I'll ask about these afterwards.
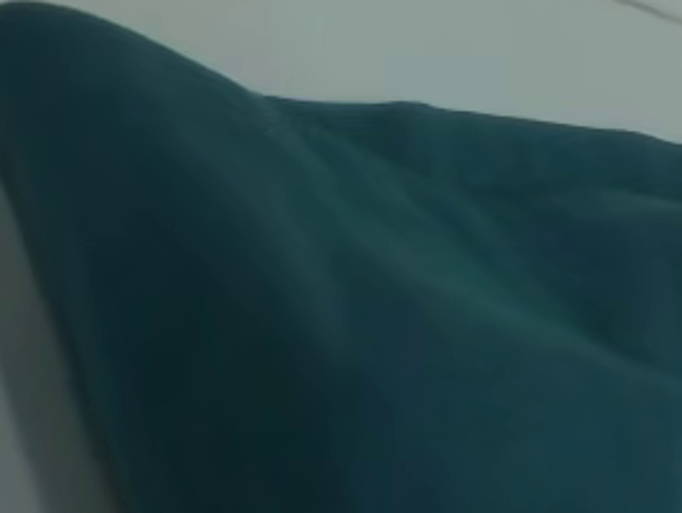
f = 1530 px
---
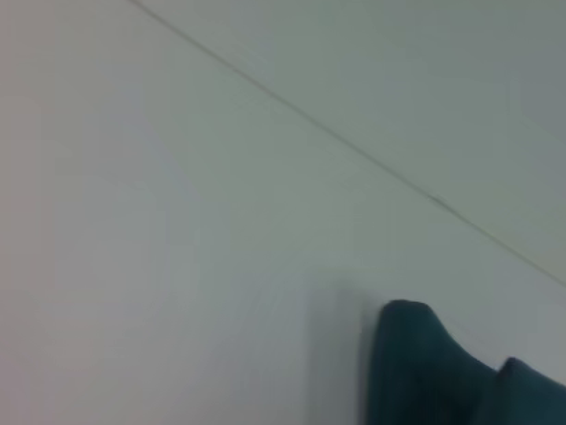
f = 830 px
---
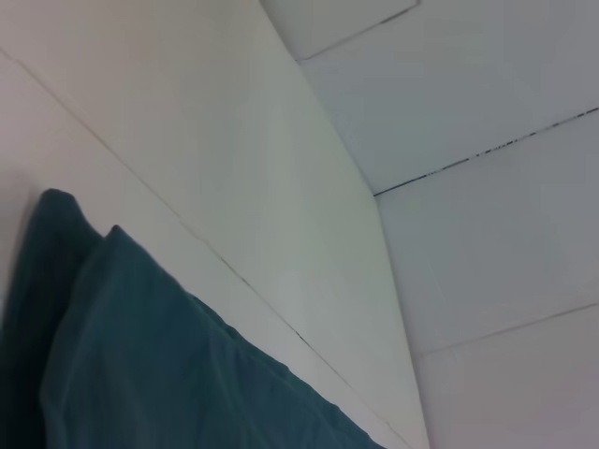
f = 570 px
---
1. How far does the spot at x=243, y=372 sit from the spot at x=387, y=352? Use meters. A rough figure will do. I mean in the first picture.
Estimated: 0.02 metres.
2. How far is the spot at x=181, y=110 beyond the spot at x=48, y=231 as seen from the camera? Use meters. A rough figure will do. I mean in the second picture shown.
Something like 0.06 metres.
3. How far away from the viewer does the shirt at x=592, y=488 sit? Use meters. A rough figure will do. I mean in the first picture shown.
Close to 0.21 metres.
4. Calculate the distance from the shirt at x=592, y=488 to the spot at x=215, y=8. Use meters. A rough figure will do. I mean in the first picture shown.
Best guess: 0.13 metres.
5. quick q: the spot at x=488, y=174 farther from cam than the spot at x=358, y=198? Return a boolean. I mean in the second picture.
True
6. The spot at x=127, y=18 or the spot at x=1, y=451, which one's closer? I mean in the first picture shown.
The spot at x=1, y=451 is the nearer one.
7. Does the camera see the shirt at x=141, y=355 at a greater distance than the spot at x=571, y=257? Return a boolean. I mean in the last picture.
False
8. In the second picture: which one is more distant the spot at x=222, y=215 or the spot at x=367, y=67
Farther: the spot at x=367, y=67
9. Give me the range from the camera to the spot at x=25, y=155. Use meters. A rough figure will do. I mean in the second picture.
Somewhere near 0.21 metres.
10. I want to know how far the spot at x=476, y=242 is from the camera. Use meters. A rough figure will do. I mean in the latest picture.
Maybe 1.06 metres.
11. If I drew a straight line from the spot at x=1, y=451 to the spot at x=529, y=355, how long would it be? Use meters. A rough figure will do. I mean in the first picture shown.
That's roughly 0.08 metres.
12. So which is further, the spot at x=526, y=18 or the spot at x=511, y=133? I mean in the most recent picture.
The spot at x=511, y=133 lies farther out.
